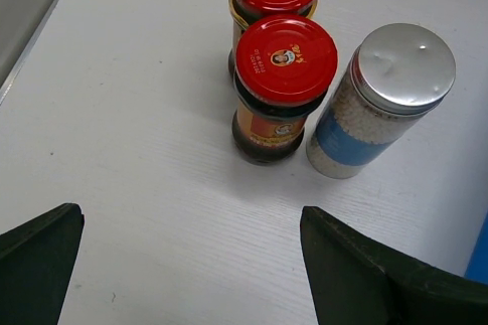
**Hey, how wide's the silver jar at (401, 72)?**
5.5 cm

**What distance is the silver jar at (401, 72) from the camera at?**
22.9 cm

